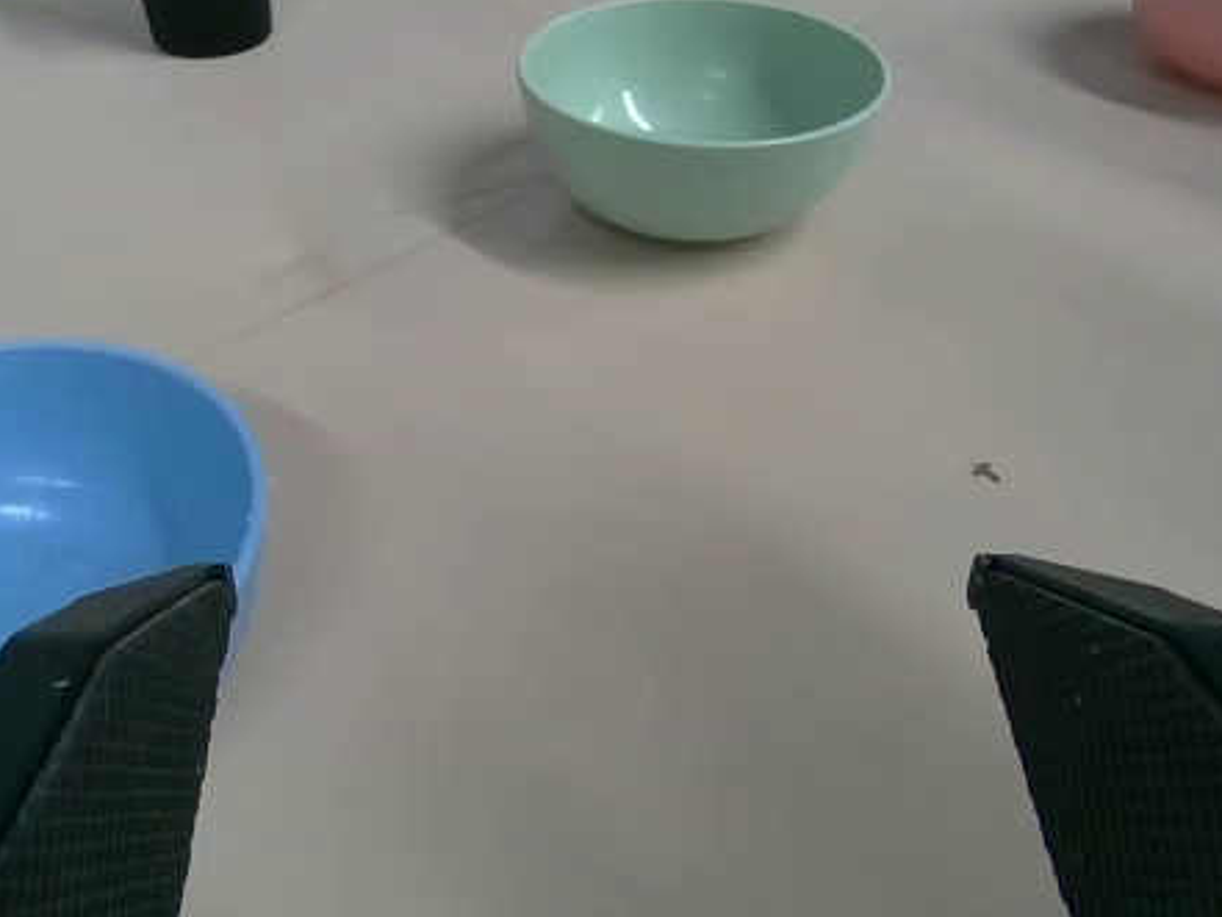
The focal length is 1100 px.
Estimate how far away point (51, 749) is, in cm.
6.5
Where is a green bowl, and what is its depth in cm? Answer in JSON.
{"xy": [699, 117], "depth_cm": 44.3}
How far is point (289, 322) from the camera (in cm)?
37.6
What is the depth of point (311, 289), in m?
0.392
